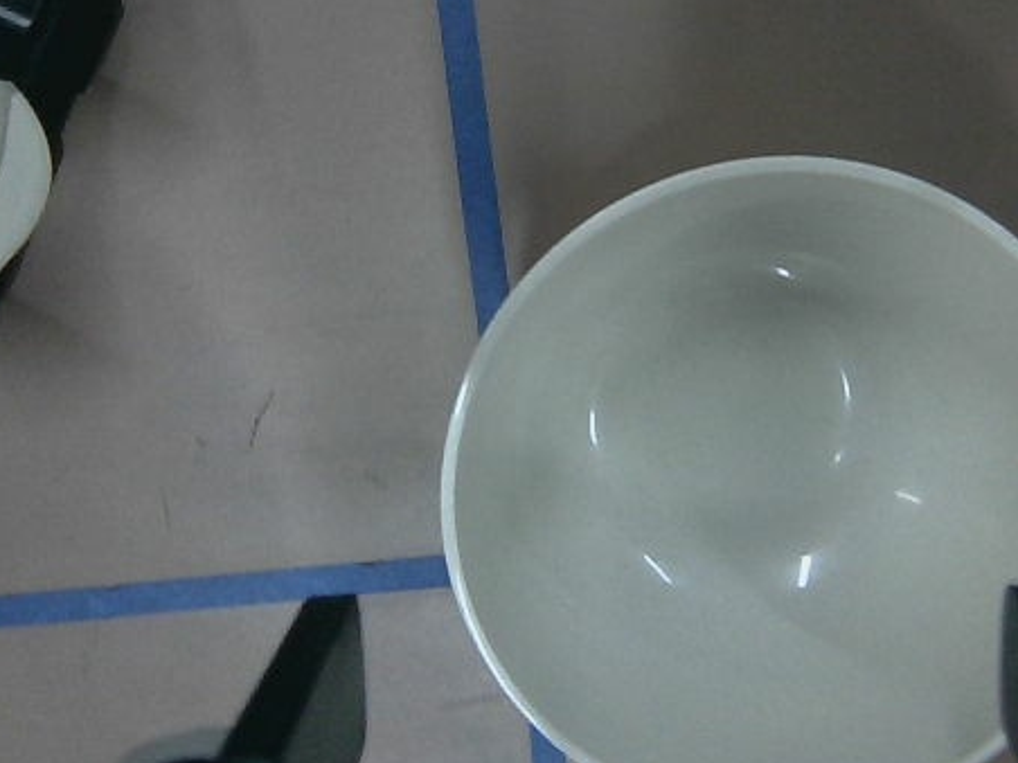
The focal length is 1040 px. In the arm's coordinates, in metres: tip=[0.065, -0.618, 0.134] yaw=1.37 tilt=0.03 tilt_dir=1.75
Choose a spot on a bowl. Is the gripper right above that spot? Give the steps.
Bowl: at (791, 408)
Where the gripper would land: (629, 391)
Offset right in the image: about 0.046 m
Offset up in the image: about -0.007 m
Image right, in the arm's axes = (cos(yaw), sin(yaw)) = (cos(1.37), sin(1.37)) = (0.199, 0.980)
Image up, in the arm's axes = (-sin(yaw), cos(yaw)) = (-0.980, 0.199)
Move = offset right * image right + offset up * image up = 0.046 * (0.199, 0.980) + (-0.007) * (-0.980, 0.199) = (0.016, 0.044) m
Goal = tip + move = (0.065, -0.618) + (0.016, 0.044) = (0.081, -0.574) m
Length of the move = sqrt(0.016^2 + 0.044^2) = 0.047 m
Lined up (within 0.02 m)? 0.047 >= 0.02, so no
